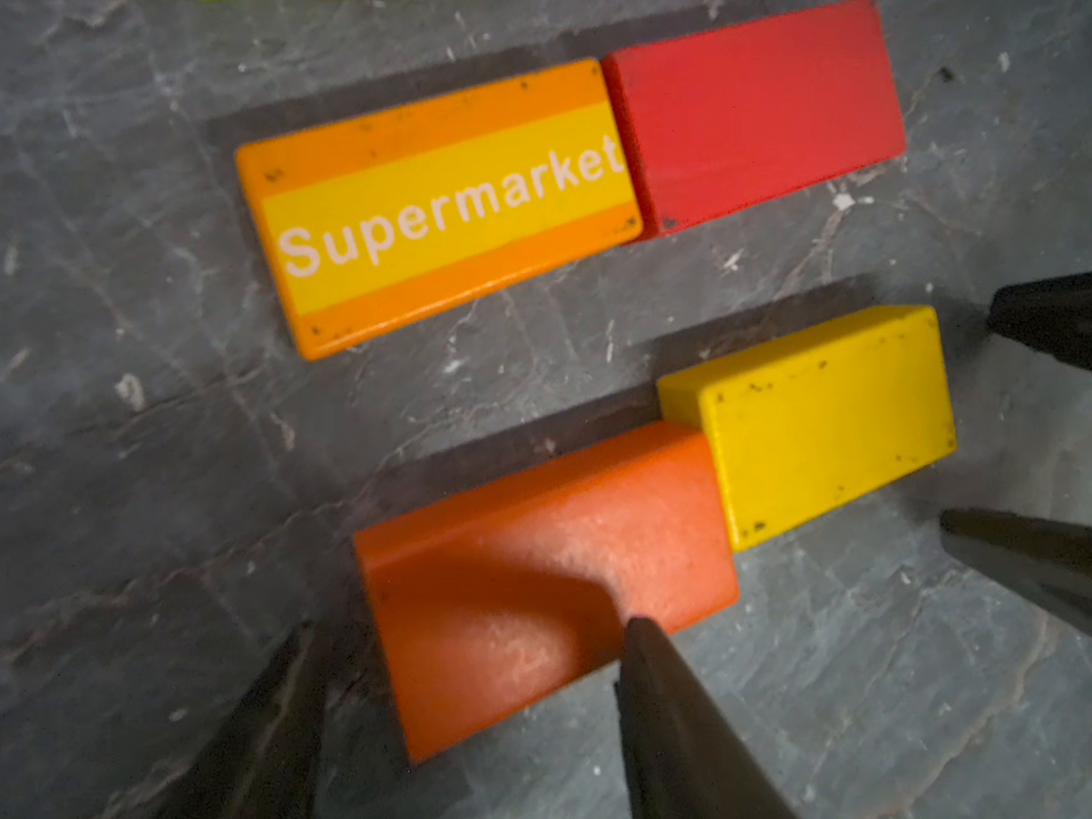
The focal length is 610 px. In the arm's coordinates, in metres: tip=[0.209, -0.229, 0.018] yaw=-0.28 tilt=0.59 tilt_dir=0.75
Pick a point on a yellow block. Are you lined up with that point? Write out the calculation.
Yellow block: at (813, 426)
Going straight down, the gripper lands at: (468, 665)
Offset right in the picture ≈ 0.065 m
Offset up in the picture ≈ 0.032 m
Picture right, in the arm's axes = (cos(yaw), sin(yaw)) = (cos(-0.28), sin(-0.28)) = (0.961, -0.276)
Picture up, in the arm's axes = (-sin(yaw), cos(yaw)) = (0.276, 0.961)
Move = offset right * picture right + offset up * picture up = 0.065 * (0.961, -0.276) + 0.032 * (0.276, 0.961) = (0.071, 0.013) m
Target = tip + move = (0.209, -0.229) + (0.071, 0.013) = (0.280, -0.216) m
Length of the move = sqrt(0.071^2 + 0.013^2) = 0.072 m
Lined up (within 0.02 m)? 0.072 >= 0.02, so no
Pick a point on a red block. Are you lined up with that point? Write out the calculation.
Red block: at (759, 115)
Going straight down, the gripper lands at: (468, 665)
Offset right in the picture ≈ 0.052 m
Offset up in the picture ≈ 0.085 m
Picture right, in the arm's axes = (cos(yaw), sin(yaw)) = (cos(-0.28), sin(-0.28)) = (0.961, -0.276)
Picture up, in the arm's axes = (-sin(yaw), cos(yaw)) = (0.276, 0.961)
Move = offset right * picture right + offset up * picture up = 0.052 * (0.961, -0.276) + 0.085 * (0.276, 0.961) = (0.073, 0.067) m
Target = tip + move = (0.209, -0.229) + (0.073, 0.067) = (0.282, -0.162) m
Length of the move = sqrt(0.073^2 + 0.067^2) = 0.099 m
Lined up (within 0.02 m)? 0.099 >= 0.02, so no
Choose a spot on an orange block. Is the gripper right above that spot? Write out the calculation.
Orange block: at (541, 584)
Going straight down, the gripper lands at: (468, 665)
Offset right in the picture ≈ 0.010 m
Offset up in the picture ≈ 0.013 m
Picture right, in the arm's axes = (cos(yaw), sin(yaw)) = (cos(-0.28), sin(-0.28)) = (0.961, -0.276)
Picture up, in the arm's axes = (-sin(yaw), cos(yaw)) = (0.276, 0.961)
Move = offset right * picture right + offset up * picture up = 0.010 * (0.961, -0.276) + 0.013 * (0.276, 0.961) = (0.013, 0.010) m
Target = tip + move = (0.209, -0.229) + (0.013, 0.010) = (0.222, -0.219) m
Length of the move = sqrt(0.013^2 + 0.010^2) = 0.016 m
Lined up (within 0.02 m)? 0.016 < 0.02, so yes
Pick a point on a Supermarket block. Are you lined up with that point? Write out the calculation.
Supermarket block: at (436, 207)
Going straight down, the gripper lands at: (468, 665)
Offset right in the picture ≈ -0.007 m
Offset up in the picture ≈ 0.066 m
Picture right, in the arm's axes = (cos(yaw), sin(yaw)) = (cos(-0.28), sin(-0.28)) = (0.961, -0.276)
Picture up, in the arm's axes = (-sin(yaw), cos(yaw)) = (0.276, 0.961)
Move = offset right * picture right + offset up * picture up = -0.007 * (0.961, -0.276) + 0.066 * (0.276, 0.961) = (0.011, 0.065) m
Target = tip + move = (0.209, -0.229) + (0.011, 0.065) = (0.220, -0.164) m
Length of the move = sqrt(0.011^2 + 0.065^2) = 0.066 m
Lined up (within 0.02 m)? 0.066 >= 0.02, so no
